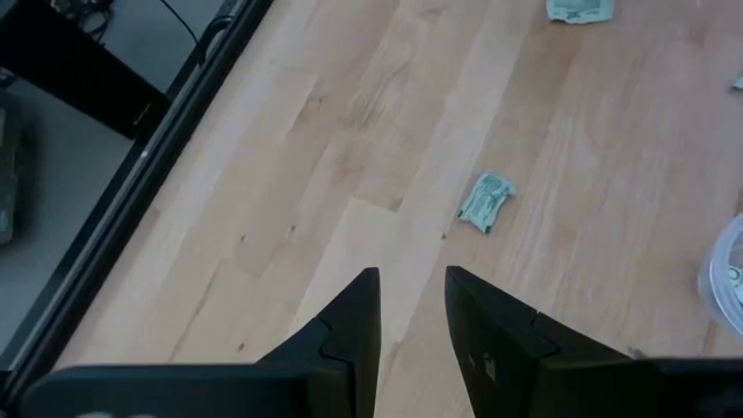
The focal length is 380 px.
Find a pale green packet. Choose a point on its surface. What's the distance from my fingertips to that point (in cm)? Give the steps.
Where the fingertips would meet: at (409, 278), depth ≈ 11.0 cm
Pale green packet: at (493, 187), depth ≈ 31.2 cm
Forward = object depth − fingertip depth = 31.2 − 11.0 = 20.2 cm
Right of the fingertips ≈ 8.9 cm
Down from the fingertips ≈ -4.0 cm
Straight-line distance = √(forward² + right² + down²) = √(20.2² + 8.9² + (-4.0)²) = 22.4 cm
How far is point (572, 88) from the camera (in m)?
0.331
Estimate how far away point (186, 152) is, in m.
0.409
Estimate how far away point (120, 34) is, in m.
2.094
